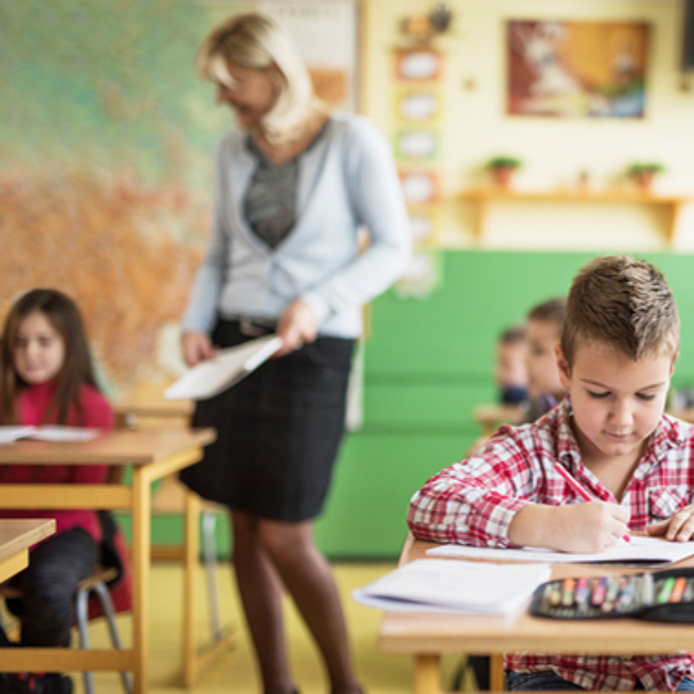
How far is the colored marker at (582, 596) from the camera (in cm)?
86.9
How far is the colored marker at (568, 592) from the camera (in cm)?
87.0
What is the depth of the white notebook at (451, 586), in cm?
88.0
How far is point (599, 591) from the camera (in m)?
0.872
